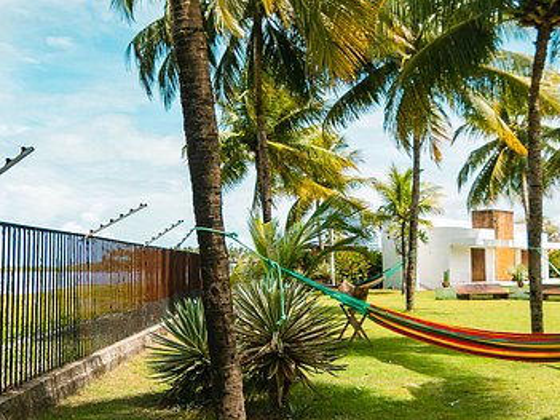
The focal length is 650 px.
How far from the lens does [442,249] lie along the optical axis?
31932 millimetres

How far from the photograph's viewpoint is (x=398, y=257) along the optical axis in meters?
31.6

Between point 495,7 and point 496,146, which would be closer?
point 495,7

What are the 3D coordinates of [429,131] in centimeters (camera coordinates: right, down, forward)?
(365, -188, 1557)

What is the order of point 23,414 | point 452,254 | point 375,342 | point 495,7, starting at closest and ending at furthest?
1. point 23,414
2. point 495,7
3. point 375,342
4. point 452,254

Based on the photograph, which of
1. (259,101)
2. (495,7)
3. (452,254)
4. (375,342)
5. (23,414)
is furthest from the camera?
(452,254)

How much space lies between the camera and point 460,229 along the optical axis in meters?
31.6

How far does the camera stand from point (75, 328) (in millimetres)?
7135

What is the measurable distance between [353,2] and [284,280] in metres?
2.58

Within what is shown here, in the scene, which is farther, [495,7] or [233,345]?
[495,7]

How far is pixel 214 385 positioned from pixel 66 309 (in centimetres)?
310

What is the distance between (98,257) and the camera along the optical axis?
316 inches

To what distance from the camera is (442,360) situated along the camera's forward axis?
886cm

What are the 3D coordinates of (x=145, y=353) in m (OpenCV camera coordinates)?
(-2.01, 2.17, 9.74)

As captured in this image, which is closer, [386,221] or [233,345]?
[233,345]

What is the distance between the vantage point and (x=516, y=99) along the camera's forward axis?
13.1m

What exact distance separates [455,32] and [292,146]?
10.2 m

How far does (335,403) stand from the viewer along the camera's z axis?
617 cm

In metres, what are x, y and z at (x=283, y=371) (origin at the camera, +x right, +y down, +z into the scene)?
(0.03, 1.40, 5.55)

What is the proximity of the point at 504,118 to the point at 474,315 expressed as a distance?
9998 millimetres

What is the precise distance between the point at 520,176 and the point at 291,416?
19121 millimetres

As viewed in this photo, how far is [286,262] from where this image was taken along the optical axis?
7681 mm

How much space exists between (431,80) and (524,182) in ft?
52.0
